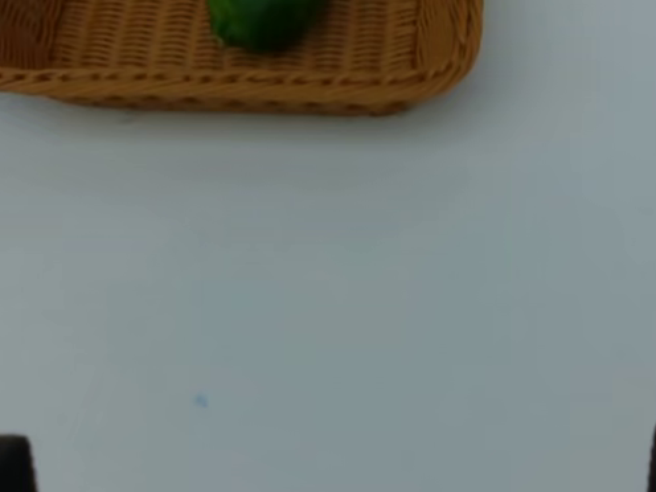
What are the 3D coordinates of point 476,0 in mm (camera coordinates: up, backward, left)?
(135, -446, -82)

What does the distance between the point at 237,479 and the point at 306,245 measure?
136 millimetres

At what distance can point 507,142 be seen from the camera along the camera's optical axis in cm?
48.2

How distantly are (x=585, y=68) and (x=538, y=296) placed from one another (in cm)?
15.7

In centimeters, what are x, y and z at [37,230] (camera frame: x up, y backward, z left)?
(0.9, -47.6, 17.3)

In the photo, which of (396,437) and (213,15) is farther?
(213,15)

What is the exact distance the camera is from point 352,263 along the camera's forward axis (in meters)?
0.454

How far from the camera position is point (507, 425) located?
40.9 cm

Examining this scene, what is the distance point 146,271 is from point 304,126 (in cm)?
13.3

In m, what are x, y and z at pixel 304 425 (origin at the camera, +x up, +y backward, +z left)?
(-0.094, -0.415, 0.012)

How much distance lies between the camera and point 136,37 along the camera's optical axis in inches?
20.37

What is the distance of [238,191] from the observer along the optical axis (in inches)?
18.87

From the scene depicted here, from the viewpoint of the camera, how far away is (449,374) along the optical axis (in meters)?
0.422

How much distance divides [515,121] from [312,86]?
13.7cm

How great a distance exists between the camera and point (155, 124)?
1.651 ft

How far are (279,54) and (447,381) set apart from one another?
228 millimetres

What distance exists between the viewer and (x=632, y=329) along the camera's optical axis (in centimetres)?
42.7

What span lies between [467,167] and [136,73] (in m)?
0.197

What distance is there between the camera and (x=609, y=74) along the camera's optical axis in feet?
1.635

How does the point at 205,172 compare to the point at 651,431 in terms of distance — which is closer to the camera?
the point at 651,431
